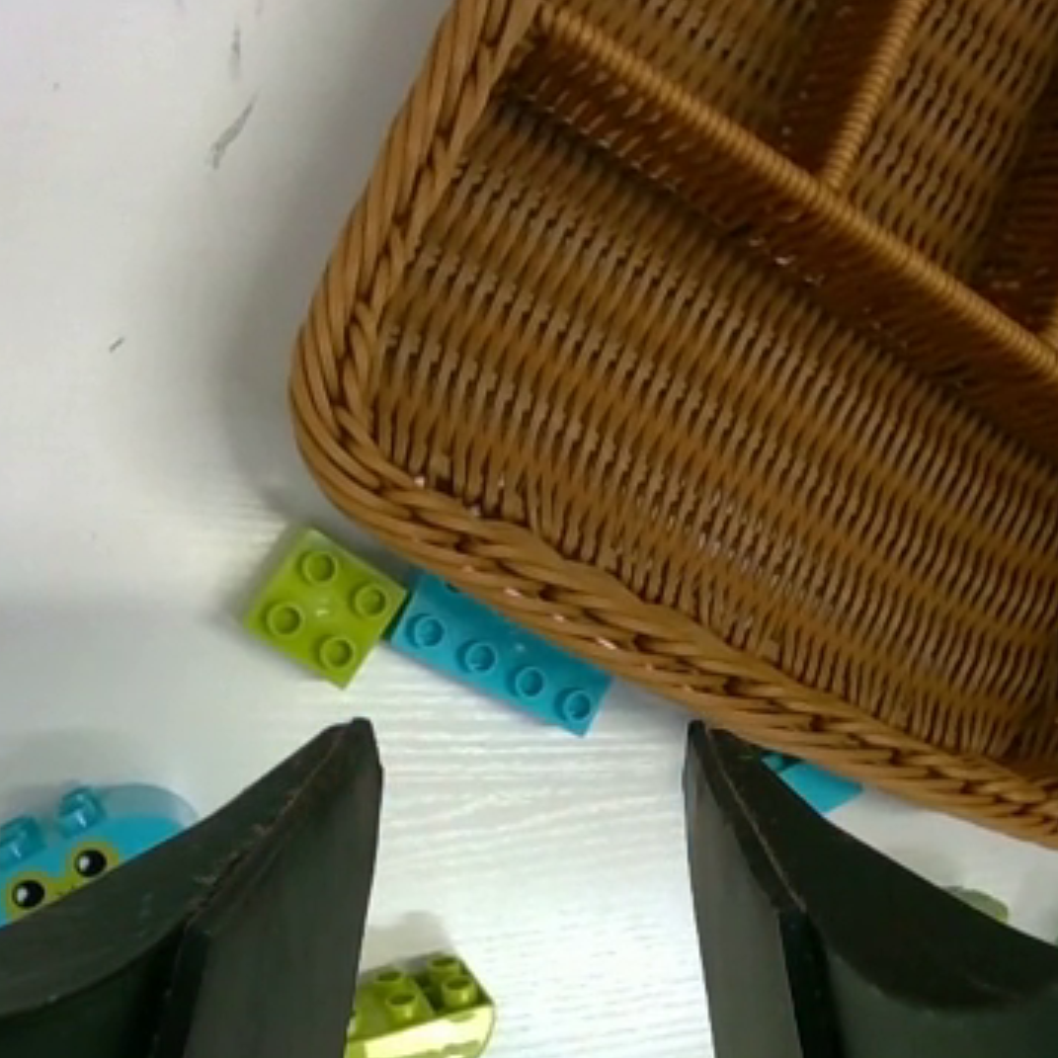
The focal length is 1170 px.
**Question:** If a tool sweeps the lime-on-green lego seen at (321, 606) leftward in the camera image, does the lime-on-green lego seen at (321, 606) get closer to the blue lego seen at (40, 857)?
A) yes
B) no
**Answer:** A

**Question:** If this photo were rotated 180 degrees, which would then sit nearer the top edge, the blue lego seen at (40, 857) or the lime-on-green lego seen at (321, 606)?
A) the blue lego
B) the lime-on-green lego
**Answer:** A

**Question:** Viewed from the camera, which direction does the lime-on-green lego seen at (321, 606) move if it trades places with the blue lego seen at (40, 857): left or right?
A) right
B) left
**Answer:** B

